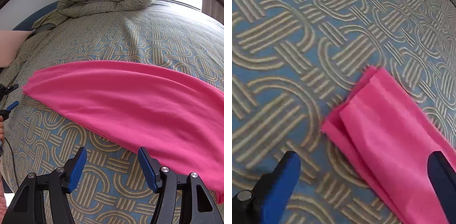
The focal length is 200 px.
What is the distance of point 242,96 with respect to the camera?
0.382ft

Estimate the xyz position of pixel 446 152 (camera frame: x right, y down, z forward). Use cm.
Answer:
(11.2, 4.6, 19.9)

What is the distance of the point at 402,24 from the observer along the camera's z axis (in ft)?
0.855

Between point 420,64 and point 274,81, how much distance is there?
19.1cm

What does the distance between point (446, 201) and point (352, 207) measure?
0.070m

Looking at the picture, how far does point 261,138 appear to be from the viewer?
0.116 m

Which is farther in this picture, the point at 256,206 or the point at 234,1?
the point at 234,1

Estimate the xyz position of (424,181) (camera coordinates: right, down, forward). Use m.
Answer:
(0.068, 0.061, 0.157)

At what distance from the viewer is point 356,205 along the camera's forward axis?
132 millimetres

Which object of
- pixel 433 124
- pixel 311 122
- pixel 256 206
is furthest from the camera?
pixel 433 124

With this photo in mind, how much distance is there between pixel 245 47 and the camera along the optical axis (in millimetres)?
127

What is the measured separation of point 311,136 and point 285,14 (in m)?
0.106

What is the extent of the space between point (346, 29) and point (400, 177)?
0.147 metres

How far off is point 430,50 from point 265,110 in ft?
0.853

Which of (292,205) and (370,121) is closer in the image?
(292,205)

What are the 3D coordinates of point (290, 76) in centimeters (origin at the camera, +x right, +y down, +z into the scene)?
(-3.9, -2.5, 14.1)

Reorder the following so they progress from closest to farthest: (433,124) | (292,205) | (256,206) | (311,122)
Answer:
(256,206) → (292,205) → (311,122) → (433,124)

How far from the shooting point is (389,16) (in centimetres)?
24.8

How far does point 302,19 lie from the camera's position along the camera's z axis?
0.542ft

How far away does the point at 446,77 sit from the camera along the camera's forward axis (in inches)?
10.98

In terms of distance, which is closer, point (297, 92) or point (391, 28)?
point (297, 92)

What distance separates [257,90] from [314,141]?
50mm

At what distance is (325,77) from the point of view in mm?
159
